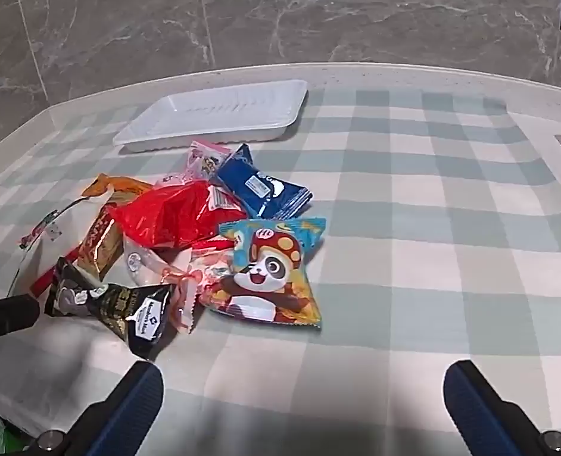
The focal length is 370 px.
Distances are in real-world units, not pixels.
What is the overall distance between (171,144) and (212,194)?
22.1cm

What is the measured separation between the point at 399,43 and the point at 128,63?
51.5cm

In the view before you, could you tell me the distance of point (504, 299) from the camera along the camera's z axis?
0.745 feet

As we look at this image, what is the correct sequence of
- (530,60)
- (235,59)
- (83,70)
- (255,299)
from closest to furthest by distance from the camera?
1. (255,299)
2. (530,60)
3. (235,59)
4. (83,70)

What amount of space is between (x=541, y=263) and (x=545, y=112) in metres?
0.41

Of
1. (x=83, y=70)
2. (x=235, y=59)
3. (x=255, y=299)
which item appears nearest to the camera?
(x=255, y=299)

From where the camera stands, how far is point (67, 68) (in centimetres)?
67.5

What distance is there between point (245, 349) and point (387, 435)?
0.10m

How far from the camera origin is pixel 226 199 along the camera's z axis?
0.32 m

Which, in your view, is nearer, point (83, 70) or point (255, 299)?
point (255, 299)

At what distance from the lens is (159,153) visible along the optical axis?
0.49m

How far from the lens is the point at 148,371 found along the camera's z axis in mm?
101

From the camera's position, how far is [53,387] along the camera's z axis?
21.5 centimetres

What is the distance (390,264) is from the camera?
0.892 feet

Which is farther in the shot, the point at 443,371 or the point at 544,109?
the point at 544,109

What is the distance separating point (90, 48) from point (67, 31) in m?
0.08

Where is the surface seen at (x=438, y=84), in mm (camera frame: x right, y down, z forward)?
(255, -243, 532)

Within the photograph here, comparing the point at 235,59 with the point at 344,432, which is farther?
the point at 235,59

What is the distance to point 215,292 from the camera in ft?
0.76

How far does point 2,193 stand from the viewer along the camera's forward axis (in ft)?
1.71

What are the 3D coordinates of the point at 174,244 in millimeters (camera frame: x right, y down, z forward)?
(-91, 13, 303)

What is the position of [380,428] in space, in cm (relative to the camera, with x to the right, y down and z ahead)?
(5.4, 10.8, 17.2)

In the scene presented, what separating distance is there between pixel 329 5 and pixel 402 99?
0.20 metres
